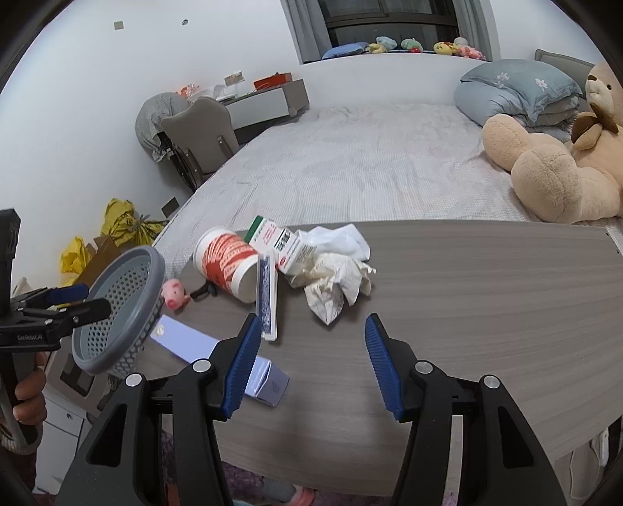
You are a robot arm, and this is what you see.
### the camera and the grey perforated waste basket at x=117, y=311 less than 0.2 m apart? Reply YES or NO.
NO

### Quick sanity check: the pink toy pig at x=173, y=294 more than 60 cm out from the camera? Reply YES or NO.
NO

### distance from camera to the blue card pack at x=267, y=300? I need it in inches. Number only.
8.7

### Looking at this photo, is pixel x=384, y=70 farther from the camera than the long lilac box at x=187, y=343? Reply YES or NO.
YES

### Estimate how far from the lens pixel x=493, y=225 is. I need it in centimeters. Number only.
25.8

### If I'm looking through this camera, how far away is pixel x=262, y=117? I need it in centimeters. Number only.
123.9

